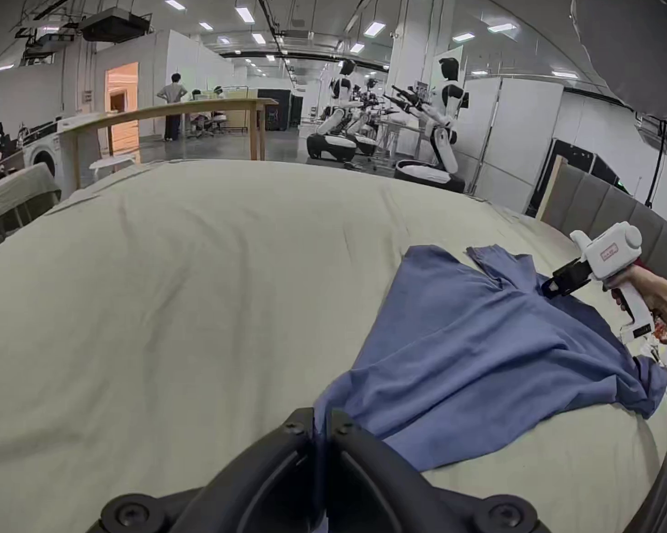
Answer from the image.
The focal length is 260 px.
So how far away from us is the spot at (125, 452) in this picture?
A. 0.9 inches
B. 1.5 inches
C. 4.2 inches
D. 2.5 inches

C

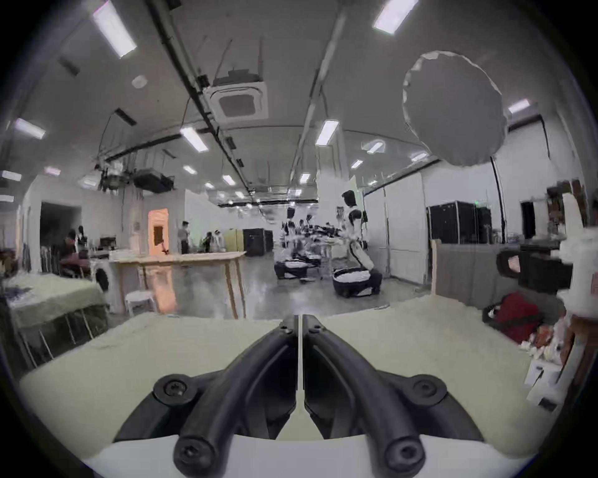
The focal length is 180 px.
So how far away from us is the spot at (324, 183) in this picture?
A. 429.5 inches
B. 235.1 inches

B

